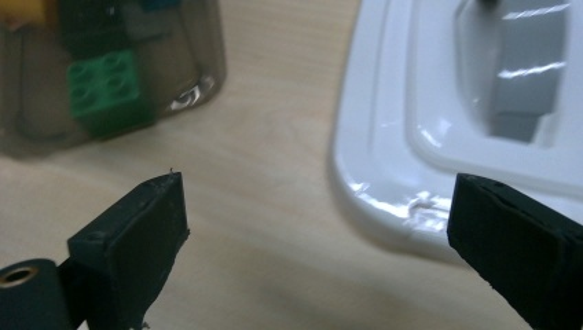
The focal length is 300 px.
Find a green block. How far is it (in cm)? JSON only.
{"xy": [112, 109], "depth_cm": 14.1}
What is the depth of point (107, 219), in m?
0.061
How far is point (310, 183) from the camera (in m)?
0.142
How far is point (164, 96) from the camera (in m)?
0.167
